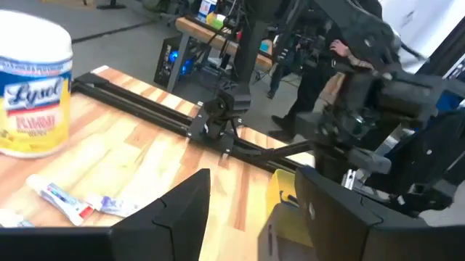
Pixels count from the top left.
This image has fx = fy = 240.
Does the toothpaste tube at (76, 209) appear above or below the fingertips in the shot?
below

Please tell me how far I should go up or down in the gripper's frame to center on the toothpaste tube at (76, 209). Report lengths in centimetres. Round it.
18 down

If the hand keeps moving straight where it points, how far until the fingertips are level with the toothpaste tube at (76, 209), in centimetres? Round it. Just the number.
20

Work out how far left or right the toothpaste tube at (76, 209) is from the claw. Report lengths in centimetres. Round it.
25 to the left

